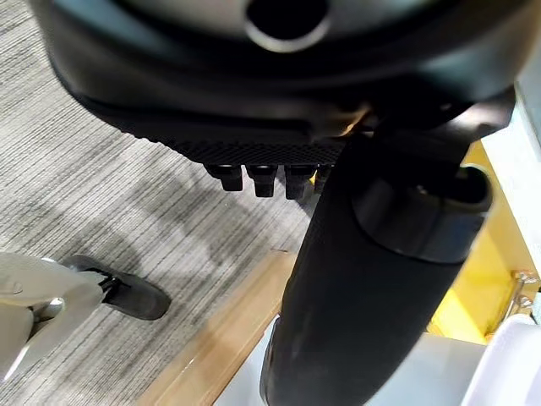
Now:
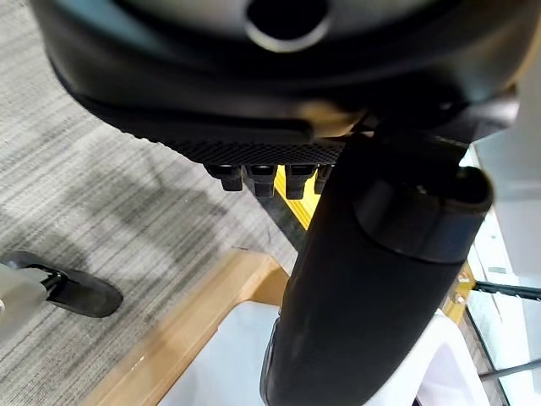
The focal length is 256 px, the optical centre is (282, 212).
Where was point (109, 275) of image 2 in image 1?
[158, 279]
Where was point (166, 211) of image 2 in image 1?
[208, 215]
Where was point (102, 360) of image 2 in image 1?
[154, 362]
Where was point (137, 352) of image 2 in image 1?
[186, 354]
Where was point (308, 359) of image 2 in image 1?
on the gripper
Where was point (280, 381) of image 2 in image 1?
on the gripper
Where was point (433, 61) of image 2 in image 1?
on the gripper
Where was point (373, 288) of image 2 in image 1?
on the gripper
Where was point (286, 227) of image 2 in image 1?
hidden
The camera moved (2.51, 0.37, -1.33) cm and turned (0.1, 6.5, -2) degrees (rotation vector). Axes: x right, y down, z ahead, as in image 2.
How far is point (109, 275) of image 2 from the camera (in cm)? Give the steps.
In image 1: (158, 279)
Lens distortion: small
Without the rotation = (158, 279) rotated by (-0.1, -6.5, 2) degrees = (117, 279)
Disparity in x = 117 - 109 = 8 px, too small to triangulate
Depth by eye ~ 51.2 cm
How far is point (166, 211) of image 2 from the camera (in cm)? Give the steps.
In image 1: (208, 215)
Lens distortion: small
Without the rotation = (208, 215) rotated by (-0.1, -6.5, 2) degrees = (175, 212)
Disparity in x = 175 - 166 = 9 px, too small to triangulate
Depth by eye ~ 56.7 cm
